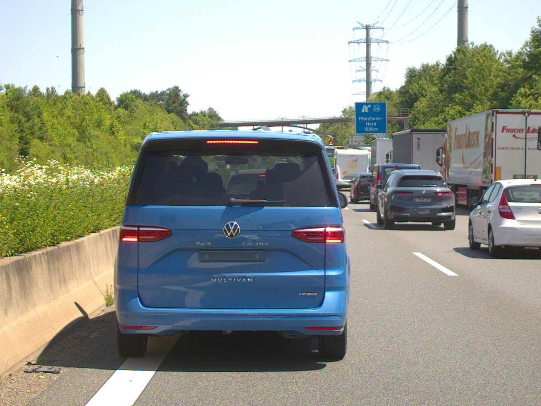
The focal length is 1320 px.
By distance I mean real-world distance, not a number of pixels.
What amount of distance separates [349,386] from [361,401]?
1.95 ft

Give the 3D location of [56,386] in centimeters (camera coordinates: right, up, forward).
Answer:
(-153, -130, 946)

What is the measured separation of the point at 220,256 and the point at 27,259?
201 centimetres

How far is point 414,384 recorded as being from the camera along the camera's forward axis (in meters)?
9.83

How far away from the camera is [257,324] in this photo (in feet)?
33.0

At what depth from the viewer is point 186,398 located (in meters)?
9.08

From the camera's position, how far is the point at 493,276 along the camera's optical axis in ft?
66.3

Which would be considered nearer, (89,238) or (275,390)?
(275,390)

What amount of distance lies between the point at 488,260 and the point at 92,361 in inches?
573

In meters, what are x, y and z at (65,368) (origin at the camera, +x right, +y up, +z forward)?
(-1.60, -1.28, 10.33)

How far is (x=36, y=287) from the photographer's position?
1139 cm

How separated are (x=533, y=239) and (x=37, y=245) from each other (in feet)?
46.6

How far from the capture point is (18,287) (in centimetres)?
1069

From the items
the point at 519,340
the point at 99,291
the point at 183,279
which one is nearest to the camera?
the point at 183,279

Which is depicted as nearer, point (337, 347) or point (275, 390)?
point (275, 390)

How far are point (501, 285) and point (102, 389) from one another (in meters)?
10.2

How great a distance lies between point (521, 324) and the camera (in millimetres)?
13738

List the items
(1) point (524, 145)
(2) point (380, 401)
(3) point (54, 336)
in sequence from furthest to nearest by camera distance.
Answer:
(1) point (524, 145) > (3) point (54, 336) > (2) point (380, 401)

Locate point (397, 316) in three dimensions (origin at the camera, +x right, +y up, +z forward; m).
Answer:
(1.39, -1.23, 14.37)

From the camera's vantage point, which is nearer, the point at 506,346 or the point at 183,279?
the point at 183,279

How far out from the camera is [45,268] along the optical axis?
11846 millimetres

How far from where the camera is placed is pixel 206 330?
394 inches

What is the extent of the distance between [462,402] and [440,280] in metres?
10.5
